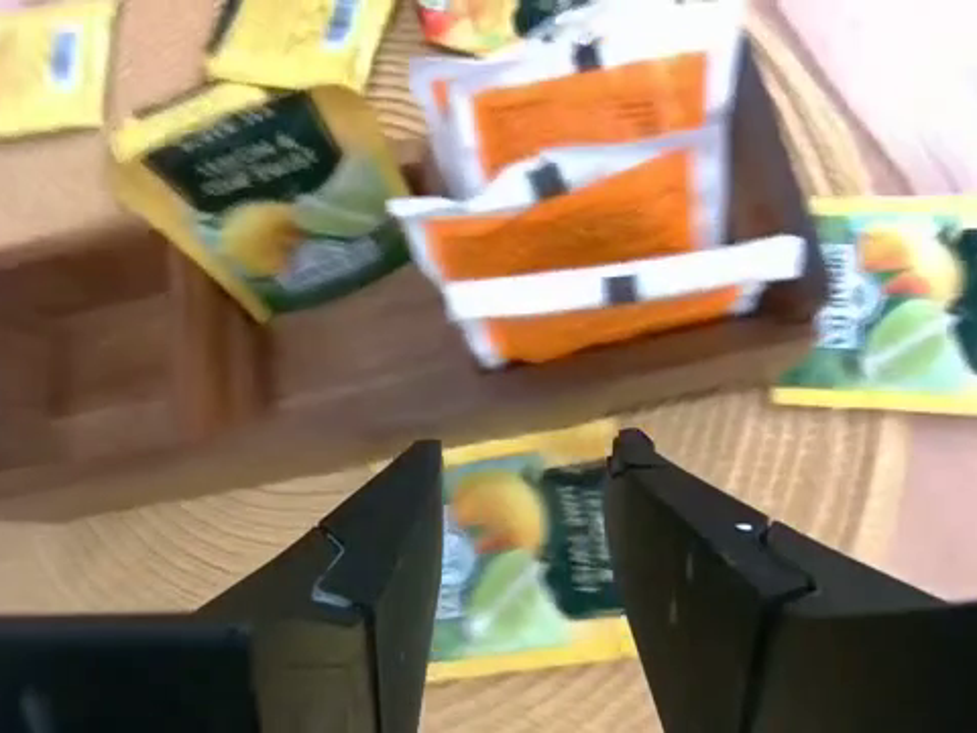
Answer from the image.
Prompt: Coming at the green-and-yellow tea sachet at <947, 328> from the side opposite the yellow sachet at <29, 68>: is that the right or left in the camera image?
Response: right

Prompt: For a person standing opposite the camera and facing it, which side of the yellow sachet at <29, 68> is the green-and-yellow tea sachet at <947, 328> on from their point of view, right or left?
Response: left

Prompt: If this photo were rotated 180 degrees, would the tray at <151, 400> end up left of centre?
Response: no

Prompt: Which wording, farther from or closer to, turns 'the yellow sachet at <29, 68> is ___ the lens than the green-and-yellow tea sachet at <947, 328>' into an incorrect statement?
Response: closer to

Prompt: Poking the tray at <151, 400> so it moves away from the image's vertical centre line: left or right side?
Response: right

